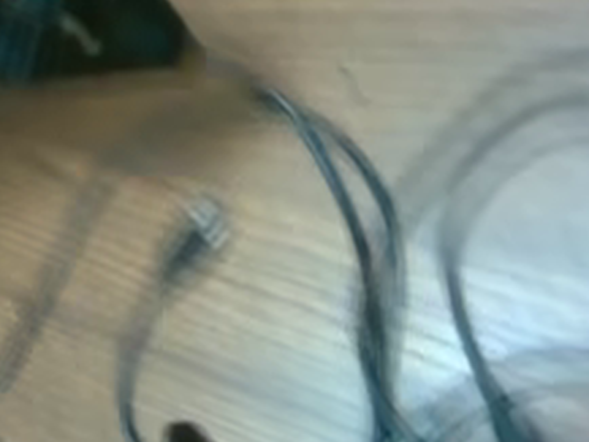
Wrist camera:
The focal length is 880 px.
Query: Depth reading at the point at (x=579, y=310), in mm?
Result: ~377 mm
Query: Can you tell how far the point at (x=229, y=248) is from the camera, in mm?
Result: ~415 mm
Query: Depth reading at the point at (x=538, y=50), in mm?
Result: ~397 mm
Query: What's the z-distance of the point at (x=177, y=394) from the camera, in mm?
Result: ~409 mm
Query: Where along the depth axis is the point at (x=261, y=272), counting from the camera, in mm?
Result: ~409 mm
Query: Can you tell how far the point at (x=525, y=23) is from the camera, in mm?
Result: ~400 mm
